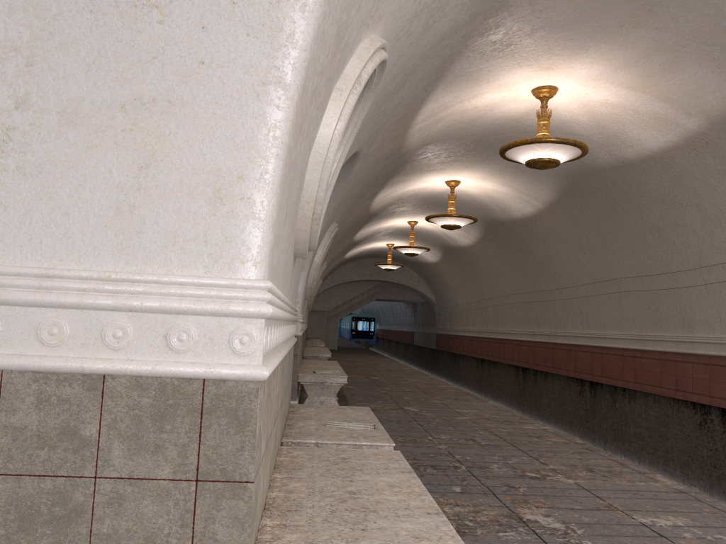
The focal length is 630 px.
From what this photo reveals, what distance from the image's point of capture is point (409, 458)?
545 cm

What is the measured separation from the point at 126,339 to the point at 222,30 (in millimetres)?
840

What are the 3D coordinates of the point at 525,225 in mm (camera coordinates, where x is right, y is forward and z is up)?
(3422, 13281, 981)

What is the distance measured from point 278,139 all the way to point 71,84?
1.80 ft

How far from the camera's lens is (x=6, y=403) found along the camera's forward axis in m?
1.57

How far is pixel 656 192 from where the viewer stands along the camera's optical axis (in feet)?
28.5

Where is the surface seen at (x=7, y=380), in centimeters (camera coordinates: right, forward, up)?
(-89, 158, -27)

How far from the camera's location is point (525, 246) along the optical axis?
14.2m

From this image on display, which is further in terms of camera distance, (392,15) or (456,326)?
(456,326)

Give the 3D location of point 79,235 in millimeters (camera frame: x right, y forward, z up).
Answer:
(-735, 1628, 95)

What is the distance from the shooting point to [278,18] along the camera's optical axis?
1.64 meters

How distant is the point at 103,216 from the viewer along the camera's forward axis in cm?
164

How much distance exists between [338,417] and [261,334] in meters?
2.71

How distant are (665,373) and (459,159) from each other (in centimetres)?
467

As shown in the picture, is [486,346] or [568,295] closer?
[568,295]

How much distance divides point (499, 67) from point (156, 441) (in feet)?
19.3

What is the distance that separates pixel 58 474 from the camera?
5.15ft

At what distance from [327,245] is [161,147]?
23.6ft

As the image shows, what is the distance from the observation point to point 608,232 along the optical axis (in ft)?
34.6

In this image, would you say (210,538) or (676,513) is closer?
(210,538)

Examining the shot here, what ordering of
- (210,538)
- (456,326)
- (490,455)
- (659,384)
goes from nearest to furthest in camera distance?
(210,538)
(490,455)
(659,384)
(456,326)

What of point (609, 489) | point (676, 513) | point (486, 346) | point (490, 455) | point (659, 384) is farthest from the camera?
point (486, 346)

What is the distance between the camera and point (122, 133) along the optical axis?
1646mm
